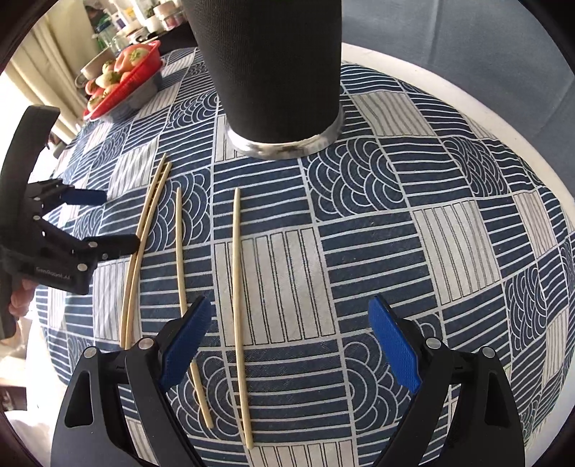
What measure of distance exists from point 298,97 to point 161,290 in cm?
17.0

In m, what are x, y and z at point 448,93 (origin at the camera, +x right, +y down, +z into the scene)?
(0.228, -0.205, 0.197)

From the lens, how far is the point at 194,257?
15.2cm

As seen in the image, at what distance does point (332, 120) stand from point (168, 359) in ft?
0.640

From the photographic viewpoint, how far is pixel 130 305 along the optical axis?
5.60 inches

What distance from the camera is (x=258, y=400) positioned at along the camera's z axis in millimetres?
112

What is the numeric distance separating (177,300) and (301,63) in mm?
178

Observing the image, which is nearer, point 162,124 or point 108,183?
point 108,183

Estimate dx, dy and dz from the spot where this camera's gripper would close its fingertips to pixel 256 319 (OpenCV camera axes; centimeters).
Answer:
(-2.0, 1.4, 0.2)

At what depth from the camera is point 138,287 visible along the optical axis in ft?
0.486

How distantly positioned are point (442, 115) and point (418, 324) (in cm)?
22.8

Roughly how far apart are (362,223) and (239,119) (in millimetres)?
122

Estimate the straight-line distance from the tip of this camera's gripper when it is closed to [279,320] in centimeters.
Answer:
1.5

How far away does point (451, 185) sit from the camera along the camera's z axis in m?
0.147

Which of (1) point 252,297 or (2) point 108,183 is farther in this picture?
(2) point 108,183

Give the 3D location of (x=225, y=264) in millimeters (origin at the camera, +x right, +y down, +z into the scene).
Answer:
(-42, 17, 147)

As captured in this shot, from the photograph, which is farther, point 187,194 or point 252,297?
point 187,194

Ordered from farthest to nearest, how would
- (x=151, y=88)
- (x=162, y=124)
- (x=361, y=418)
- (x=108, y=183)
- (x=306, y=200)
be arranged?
(x=151, y=88), (x=162, y=124), (x=108, y=183), (x=306, y=200), (x=361, y=418)

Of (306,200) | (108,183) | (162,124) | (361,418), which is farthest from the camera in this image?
(162,124)

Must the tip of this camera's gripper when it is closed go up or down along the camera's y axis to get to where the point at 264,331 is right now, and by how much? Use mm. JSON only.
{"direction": "down", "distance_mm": 21}

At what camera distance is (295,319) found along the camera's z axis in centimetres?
12.9

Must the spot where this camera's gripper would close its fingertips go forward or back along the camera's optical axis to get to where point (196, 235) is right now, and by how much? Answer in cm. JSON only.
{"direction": "forward", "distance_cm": 2.9}

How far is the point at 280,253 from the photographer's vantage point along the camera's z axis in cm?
14.5

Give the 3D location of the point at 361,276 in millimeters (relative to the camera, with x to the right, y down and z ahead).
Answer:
(48, 23, 134)

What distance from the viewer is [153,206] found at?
0.565 feet

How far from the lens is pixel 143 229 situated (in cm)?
16.4

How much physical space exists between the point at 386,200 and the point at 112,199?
10.76 inches
